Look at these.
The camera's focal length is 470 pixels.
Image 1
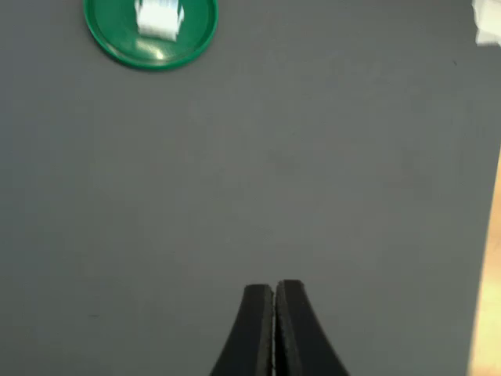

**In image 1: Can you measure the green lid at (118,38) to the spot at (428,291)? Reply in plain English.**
The green lid at (118,38) and the spot at (428,291) sit about 260 mm from each other.

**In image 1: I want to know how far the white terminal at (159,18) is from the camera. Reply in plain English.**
The depth of the white terminal at (159,18) is 318 mm.

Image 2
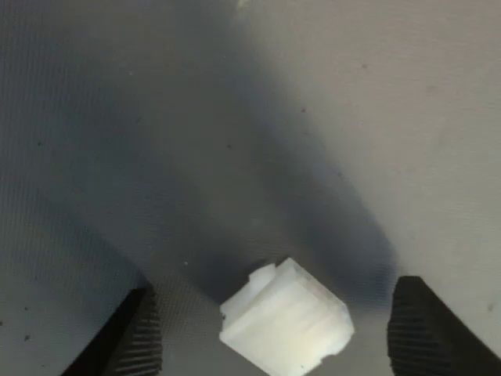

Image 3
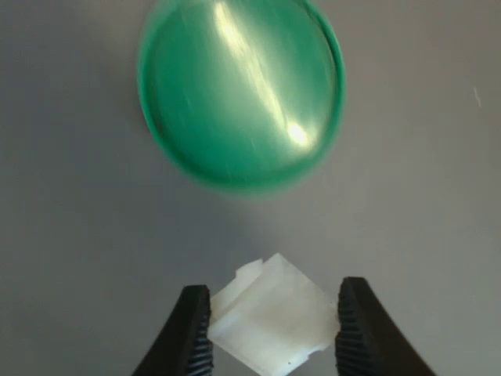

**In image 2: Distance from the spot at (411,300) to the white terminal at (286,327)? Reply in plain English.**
The Euclidean distance from the white terminal at (286,327) to the spot at (411,300) measures 29 mm.

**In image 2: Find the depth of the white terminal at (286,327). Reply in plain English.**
From where the picture was taken, the white terminal at (286,327) is about 110 mm away.

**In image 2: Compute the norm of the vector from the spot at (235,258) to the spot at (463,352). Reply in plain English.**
distance from the spot at (235,258) to the spot at (463,352) is roughly 50 mm

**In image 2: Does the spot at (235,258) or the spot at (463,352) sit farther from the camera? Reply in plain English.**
Of the spot at (235,258) and the spot at (463,352), the one farther from the camera is the spot at (235,258).

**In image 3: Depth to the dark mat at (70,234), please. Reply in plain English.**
From the lens, the dark mat at (70,234) is about 207 mm away.

